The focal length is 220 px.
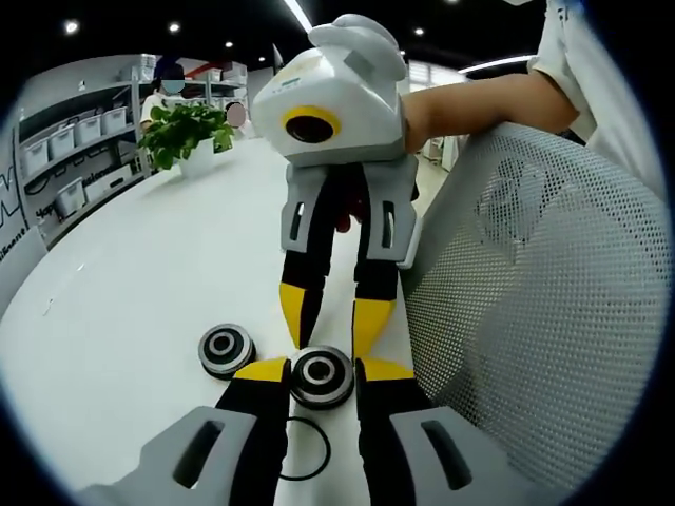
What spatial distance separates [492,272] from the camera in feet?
0.46

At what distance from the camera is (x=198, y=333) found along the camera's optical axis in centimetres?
16.0

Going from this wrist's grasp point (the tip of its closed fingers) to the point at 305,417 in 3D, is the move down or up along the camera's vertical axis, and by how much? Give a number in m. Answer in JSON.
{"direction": "down", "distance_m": 0.042}

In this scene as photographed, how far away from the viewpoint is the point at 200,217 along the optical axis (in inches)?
13.86

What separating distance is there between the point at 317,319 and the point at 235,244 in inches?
6.48

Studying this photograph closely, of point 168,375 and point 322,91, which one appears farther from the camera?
point 168,375

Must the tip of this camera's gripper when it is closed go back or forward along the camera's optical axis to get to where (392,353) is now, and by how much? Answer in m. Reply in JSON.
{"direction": "forward", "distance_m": 0.035}

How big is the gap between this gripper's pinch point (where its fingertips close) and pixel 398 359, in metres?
0.06

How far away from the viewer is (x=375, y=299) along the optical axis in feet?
0.40

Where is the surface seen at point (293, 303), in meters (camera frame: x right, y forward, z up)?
(-0.024, 0.142, -0.030)

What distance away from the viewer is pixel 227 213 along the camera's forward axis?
1.167ft

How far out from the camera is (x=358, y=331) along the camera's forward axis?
0.12 metres

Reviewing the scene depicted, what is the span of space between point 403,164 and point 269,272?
0.17 meters

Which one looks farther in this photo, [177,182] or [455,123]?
[177,182]

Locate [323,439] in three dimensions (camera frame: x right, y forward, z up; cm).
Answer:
(-0.5, 10.0, -10.9)

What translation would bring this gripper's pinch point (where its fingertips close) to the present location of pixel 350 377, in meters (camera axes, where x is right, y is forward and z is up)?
(0.008, 0.005, -0.015)

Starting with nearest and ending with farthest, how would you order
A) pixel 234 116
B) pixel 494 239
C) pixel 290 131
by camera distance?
pixel 290 131
pixel 494 239
pixel 234 116

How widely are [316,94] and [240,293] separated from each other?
0.599 ft

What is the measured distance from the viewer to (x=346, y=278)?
0.22m

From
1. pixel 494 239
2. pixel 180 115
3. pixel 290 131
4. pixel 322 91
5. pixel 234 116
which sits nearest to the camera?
pixel 322 91

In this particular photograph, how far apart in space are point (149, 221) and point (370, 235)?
48.9 centimetres

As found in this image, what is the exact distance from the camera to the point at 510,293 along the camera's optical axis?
118 millimetres

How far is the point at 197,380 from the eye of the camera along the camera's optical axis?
125 mm

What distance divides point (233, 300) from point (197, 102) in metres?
3.59

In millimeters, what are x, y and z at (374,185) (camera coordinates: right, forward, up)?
(25, 122, 41)

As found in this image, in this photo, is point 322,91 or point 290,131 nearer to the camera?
point 322,91

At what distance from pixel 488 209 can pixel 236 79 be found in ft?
15.61
